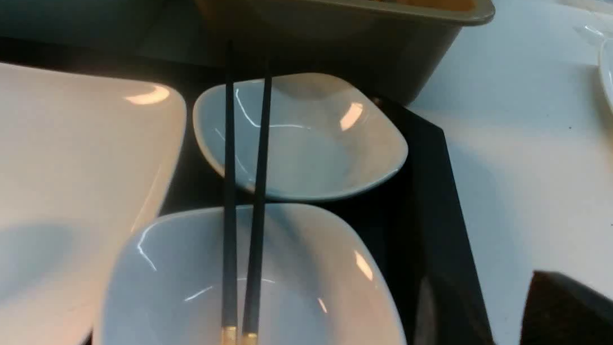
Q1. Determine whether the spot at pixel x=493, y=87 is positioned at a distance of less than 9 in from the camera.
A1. no

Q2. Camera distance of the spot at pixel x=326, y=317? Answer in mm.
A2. 253 mm

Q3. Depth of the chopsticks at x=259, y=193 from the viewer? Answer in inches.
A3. 11.0 in

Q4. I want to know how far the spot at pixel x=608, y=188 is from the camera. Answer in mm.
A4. 369 mm

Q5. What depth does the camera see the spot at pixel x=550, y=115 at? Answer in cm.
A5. 43.5 cm

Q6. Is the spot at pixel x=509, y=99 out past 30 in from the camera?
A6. no

